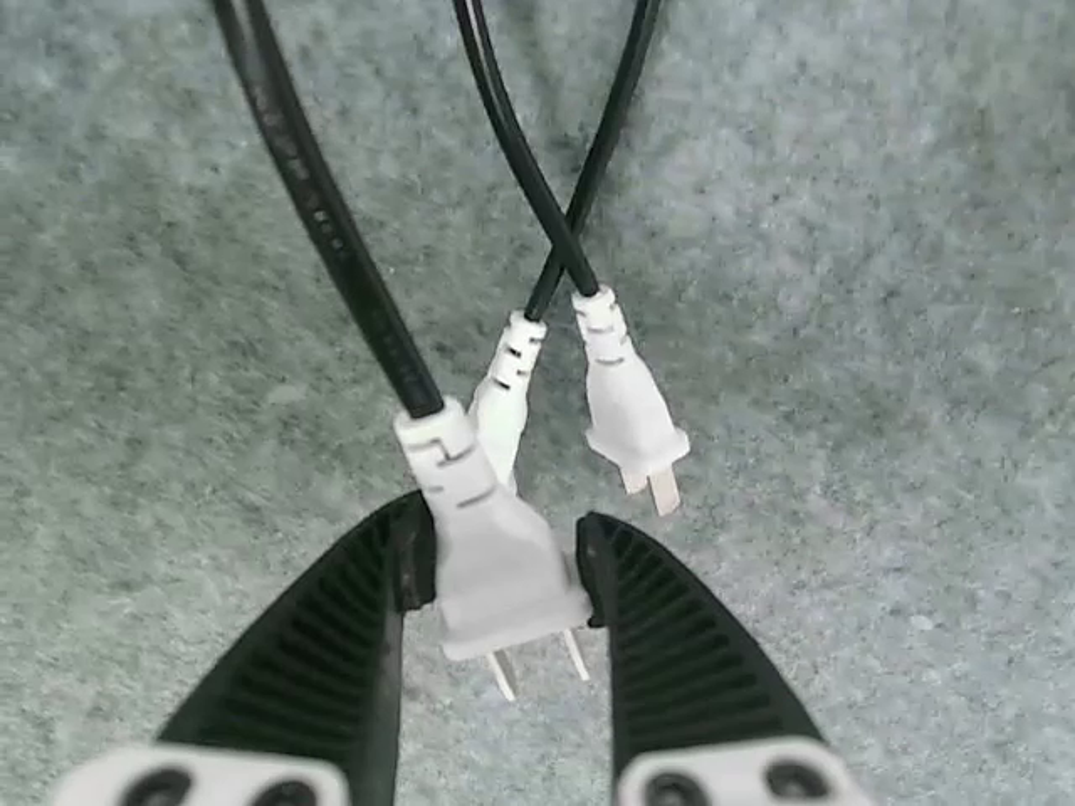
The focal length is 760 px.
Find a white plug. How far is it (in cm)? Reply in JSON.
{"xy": [632, 432], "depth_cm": 16.5}
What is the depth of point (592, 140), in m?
0.157
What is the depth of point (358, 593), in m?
0.105
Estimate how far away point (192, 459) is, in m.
0.176
